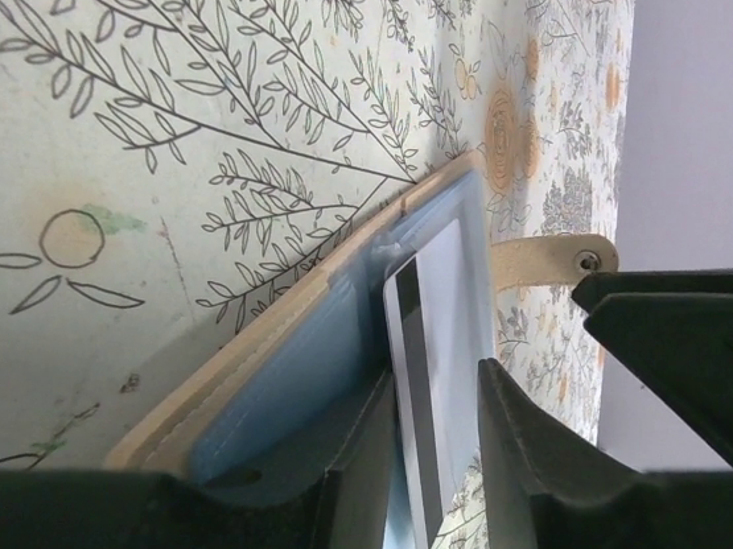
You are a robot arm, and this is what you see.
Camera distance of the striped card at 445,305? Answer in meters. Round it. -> ~0.17 m.
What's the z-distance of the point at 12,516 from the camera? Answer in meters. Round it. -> ~0.03 m.
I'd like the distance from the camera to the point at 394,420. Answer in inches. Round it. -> ~5 in.
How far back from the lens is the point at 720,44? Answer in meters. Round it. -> ~0.53 m.
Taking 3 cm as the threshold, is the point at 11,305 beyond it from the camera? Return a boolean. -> True
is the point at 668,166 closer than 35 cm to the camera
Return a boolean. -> False
